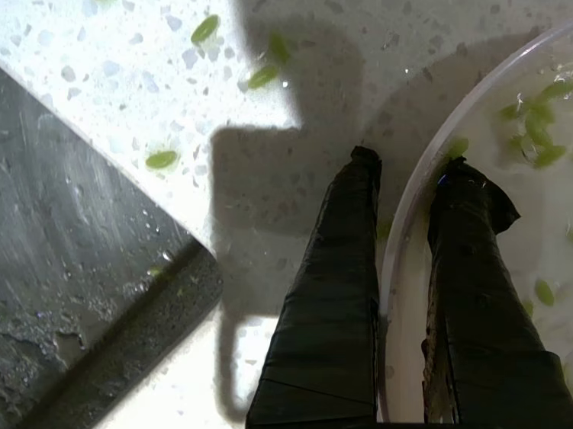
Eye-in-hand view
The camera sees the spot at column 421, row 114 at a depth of 13.0 cm.
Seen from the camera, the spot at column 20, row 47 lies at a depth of 14.4 cm.
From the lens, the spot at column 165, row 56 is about 13.7 cm away.
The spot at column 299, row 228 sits 14.5 cm from the camera.
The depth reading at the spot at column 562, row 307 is 15.0 cm.
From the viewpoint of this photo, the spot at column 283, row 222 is 14.5 cm away.
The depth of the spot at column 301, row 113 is 13.5 cm.
